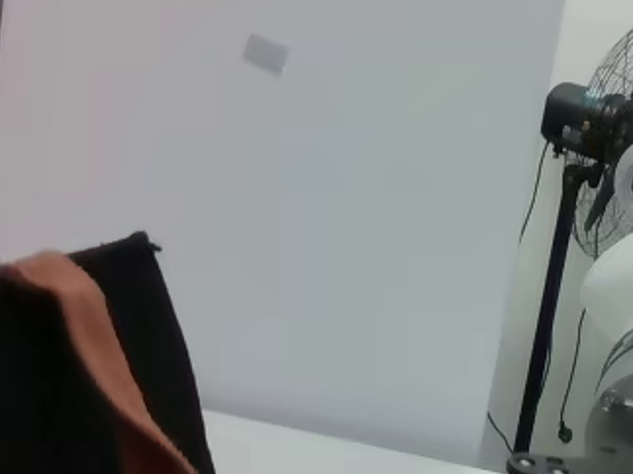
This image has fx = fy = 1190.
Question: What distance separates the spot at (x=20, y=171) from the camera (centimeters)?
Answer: 89.4 cm.

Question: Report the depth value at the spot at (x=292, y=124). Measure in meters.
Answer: 0.861 m.

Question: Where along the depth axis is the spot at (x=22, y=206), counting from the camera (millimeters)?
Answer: 896 mm.

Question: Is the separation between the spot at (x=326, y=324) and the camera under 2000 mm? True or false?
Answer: True.

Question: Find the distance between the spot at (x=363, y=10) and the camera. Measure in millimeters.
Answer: 843 mm.

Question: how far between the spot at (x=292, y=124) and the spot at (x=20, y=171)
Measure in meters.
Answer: 0.204 m.

